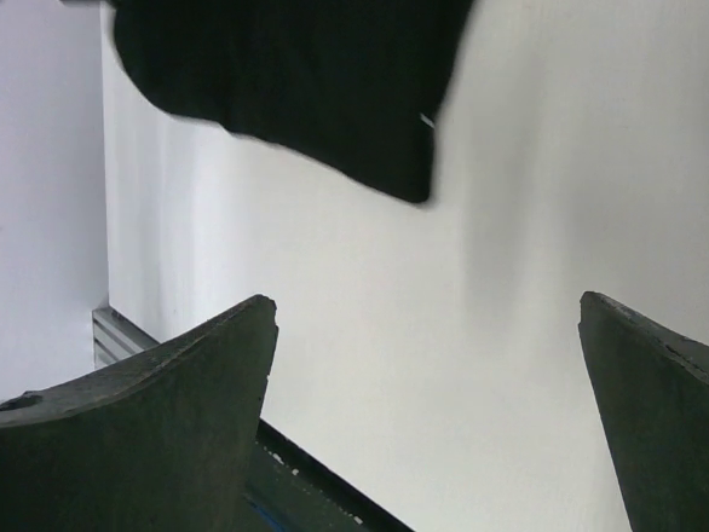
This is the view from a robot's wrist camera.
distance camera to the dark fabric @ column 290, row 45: 33.2 cm
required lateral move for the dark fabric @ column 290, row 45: Left
